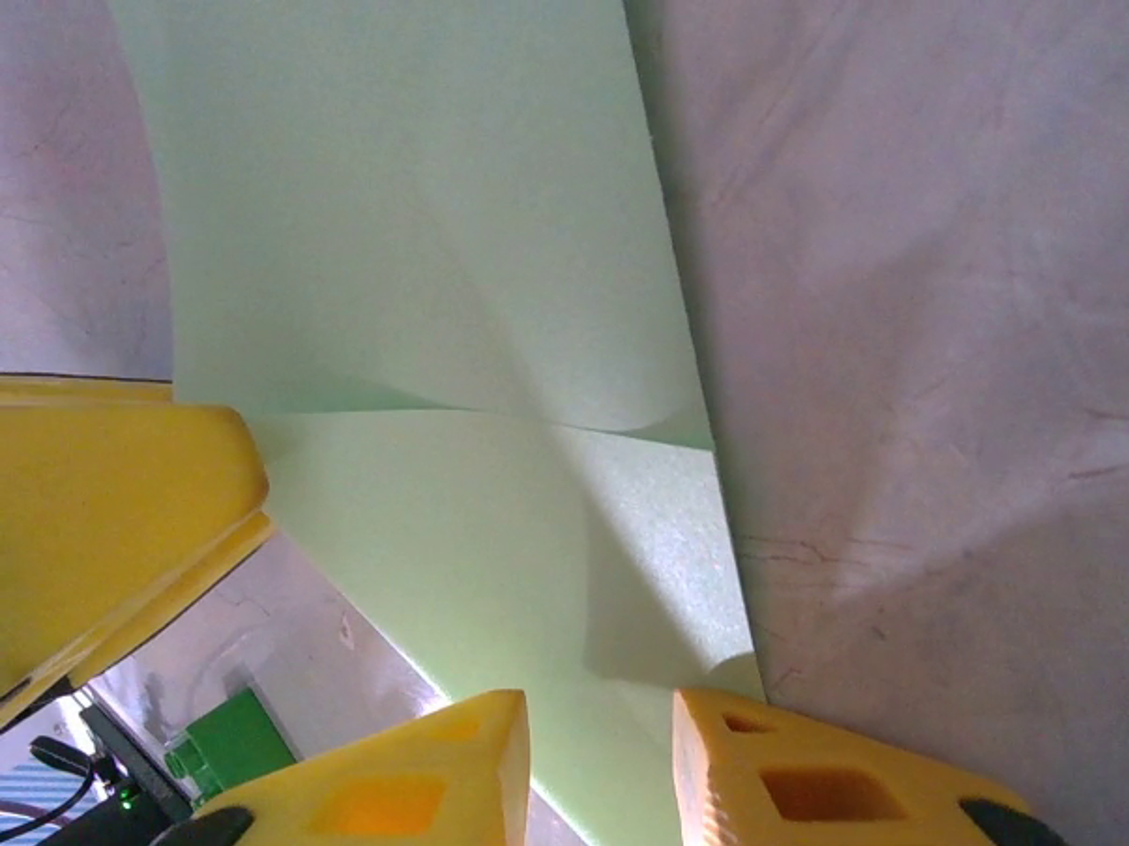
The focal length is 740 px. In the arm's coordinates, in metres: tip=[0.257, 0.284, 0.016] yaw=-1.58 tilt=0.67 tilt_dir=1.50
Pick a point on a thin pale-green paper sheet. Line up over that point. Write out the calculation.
Thin pale-green paper sheet: pixel (414, 210)
Going straight down, the gripper lands at: (628, 703)
Gap right in the image ~ -0.031 m
Gap up in the image ~ 0.061 m
Image right, in the arm's axes = (cos(yaw), sin(yaw)) = (cos(-1.58), sin(-1.58)) = (-0.009, -1.000)
Image up, in the arm's axes = (-sin(yaw), cos(yaw)) = (1.000, -0.009)
Move = gap right * image right + gap up * image up = -0.031 * (-0.009, -1.000) + 0.061 * (1.000, -0.009) = (0.061, 0.030) m
Target = tip + move = (0.257, 0.284) + (0.061, 0.030) = (0.318, 0.314) m
Length of the move = sqrt(0.061**2 + 0.030**2) = 0.068 m
Already lined up (within 0.02 m)? 0.068 >= 0.02, so no
